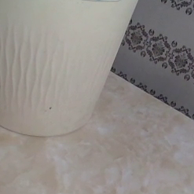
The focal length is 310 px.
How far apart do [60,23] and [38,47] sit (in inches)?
1.75

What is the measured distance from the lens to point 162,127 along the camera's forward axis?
2.013 feet

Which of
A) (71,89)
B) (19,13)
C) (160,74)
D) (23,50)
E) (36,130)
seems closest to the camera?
(19,13)

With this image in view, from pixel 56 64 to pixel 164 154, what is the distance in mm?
263

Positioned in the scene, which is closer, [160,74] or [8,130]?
[8,130]

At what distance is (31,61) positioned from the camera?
1.373 ft

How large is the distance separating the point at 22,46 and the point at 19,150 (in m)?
0.17

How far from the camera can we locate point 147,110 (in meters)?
0.65

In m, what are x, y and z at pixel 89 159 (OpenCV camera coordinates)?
(-0.013, 0.101, 0.498)

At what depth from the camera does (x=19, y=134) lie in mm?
507

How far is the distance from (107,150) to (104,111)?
10.7 centimetres

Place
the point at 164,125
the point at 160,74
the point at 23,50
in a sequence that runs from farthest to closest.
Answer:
the point at 160,74
the point at 164,125
the point at 23,50

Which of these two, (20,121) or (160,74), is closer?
(20,121)

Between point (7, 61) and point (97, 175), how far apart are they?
21.4cm

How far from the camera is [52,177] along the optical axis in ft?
1.48

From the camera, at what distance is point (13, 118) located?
1.603 ft

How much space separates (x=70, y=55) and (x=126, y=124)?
0.23 m

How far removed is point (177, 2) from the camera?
2.177ft

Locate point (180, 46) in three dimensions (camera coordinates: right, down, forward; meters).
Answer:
(0.186, -0.110, 0.694)

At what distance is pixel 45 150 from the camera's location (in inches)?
19.36

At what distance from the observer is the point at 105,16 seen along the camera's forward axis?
0.40 meters

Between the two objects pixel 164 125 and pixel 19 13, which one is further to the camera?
pixel 164 125

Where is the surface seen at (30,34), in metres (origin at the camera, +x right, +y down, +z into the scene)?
(-0.082, -0.077, 0.393)
